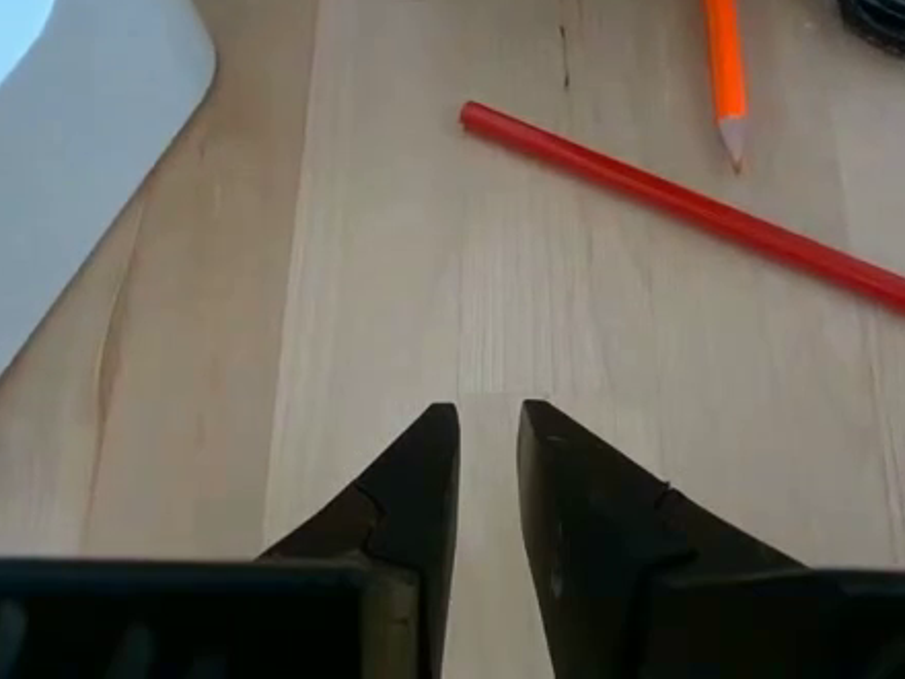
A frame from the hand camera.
Operator: Tell me how far the end effector's fingertips are from the orange pencil. (in inches)
Robot: 4.9 in
Operator: Advance the TCP 2 in along its approach direction: would it remain short of the black pen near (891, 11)? Answer yes or no.
Robot: Yes
Operator: The black pen - right of the hand or not? Answer yes or no.
Robot: Yes
Operator: Homework: in the wrist camera image, how far above or below the gripper axis is the black pen (inches)?
Robot: 2.8 in up
